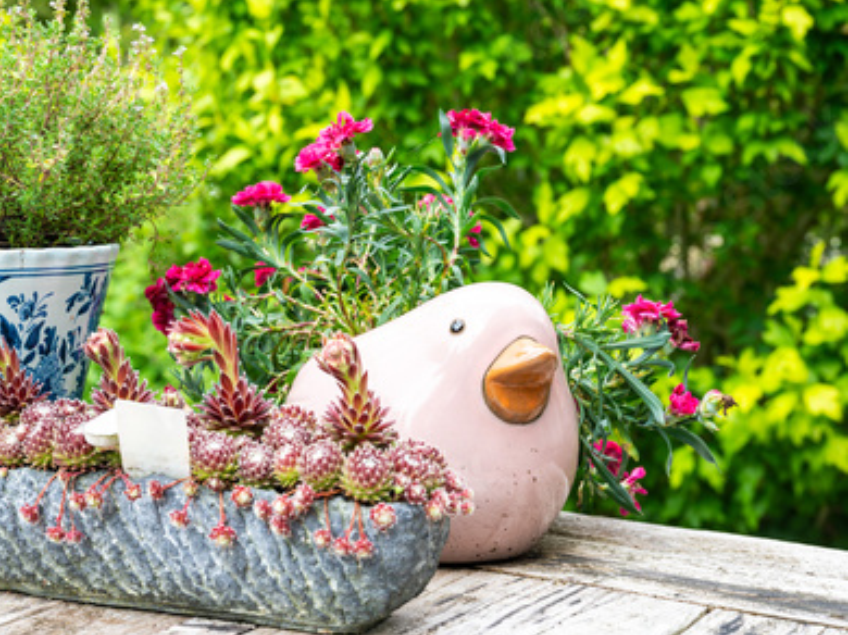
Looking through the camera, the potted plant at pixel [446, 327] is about 37.1 inches away.
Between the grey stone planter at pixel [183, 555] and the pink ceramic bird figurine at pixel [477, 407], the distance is 7.7 inches.
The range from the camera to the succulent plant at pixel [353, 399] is 32.8 inches.
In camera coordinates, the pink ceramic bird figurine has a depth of 36.6 inches.
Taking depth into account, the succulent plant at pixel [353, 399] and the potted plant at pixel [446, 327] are 5.0 inches apart.
